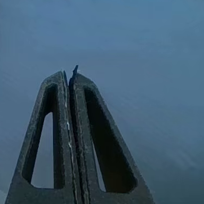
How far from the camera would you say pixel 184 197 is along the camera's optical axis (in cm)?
49.9

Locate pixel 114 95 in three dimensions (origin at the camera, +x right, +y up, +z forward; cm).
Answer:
(1.4, 1.0, 47.3)

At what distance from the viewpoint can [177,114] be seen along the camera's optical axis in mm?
493

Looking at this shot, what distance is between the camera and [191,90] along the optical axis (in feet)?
1.694

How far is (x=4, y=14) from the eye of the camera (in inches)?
19.69

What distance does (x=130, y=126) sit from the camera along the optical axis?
18.32 inches

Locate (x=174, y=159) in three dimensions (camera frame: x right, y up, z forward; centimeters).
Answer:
(9.2, -7.5, 48.1)

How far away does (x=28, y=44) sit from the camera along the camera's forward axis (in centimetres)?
47.7

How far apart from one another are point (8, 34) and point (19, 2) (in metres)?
0.073

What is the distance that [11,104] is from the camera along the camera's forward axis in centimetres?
42.9

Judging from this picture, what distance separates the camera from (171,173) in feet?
1.586

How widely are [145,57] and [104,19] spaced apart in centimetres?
9.0

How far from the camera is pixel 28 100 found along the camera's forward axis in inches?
17.11

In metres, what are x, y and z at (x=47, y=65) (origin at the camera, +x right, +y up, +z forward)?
(-0.076, 0.050, 0.464)
